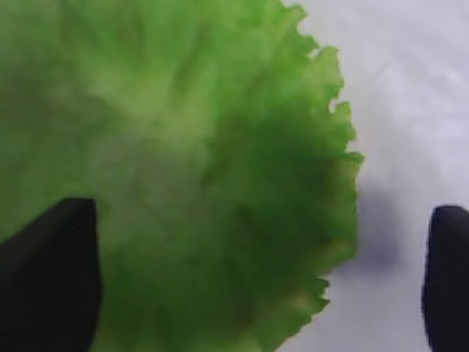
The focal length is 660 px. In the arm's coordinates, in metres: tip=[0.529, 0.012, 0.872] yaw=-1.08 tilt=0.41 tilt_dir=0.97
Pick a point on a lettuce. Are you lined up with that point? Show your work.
Lettuce: pixel (134, 162)
Going straight down, the gripper lands at: (299, 201)
Offset right in the image ≈ -0.042 m
Offset up in the image ≈ 0.009 m
Image right, in the arm's axes = (cos(yaw), sin(yaw)) = (cos(-1.08), sin(-1.08)) = (0.471, -0.882)
Image up, in the arm's axes = (-sin(yaw), cos(yaw)) = (0.882, 0.471)
Move = offset right × image right + offset up × image up = -0.042 × (0.471, -0.882) + 0.009 × (0.882, 0.471) = (-0.012, 0.041) m
Target = tip + move = (0.529, 0.012) + (-0.012, 0.041) = (0.517, 0.053) m
Length of the move = √((-0.012)² + 0.041²) = 0.043 m
Lined up (within 0.02 m)? 0.043 ≥ 0.02, so no
